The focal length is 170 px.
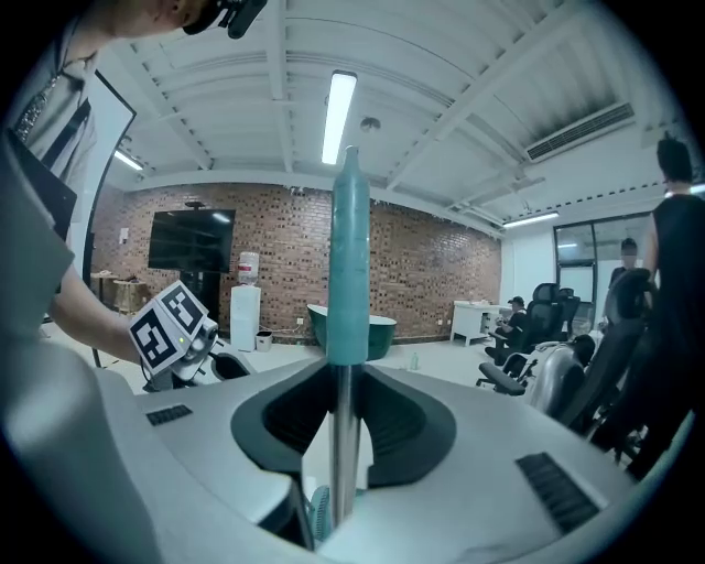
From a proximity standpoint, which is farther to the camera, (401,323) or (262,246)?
(401,323)

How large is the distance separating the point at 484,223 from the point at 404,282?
8.663 feet

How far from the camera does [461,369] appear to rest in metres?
1.77

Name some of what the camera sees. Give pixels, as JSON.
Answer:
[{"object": "metal pole", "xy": [336, 442]}]

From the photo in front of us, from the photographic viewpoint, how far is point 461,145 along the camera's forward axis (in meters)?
1.55

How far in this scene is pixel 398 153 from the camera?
2.00 meters

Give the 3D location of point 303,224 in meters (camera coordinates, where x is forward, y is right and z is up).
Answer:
(2.396, -0.658, 0.837)

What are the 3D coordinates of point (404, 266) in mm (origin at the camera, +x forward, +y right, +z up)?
(2758, 986, 235)

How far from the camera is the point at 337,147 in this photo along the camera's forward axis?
149.7 centimetres

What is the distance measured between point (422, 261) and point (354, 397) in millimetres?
3080

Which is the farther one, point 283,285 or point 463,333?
point 463,333

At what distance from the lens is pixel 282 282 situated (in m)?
2.35

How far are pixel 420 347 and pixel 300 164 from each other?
3646mm

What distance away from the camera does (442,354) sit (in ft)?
7.55

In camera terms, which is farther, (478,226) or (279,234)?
(478,226)

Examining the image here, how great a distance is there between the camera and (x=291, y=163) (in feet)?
7.02

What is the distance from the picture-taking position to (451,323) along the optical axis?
9.878ft

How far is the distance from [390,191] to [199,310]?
10.189 ft
